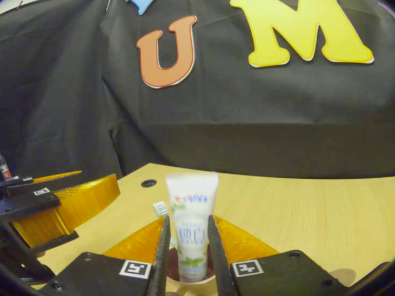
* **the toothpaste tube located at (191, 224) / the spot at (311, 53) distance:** 45.7 centimetres
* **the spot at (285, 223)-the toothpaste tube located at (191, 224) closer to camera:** the toothpaste tube located at (191, 224)
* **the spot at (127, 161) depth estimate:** 80.6 centimetres
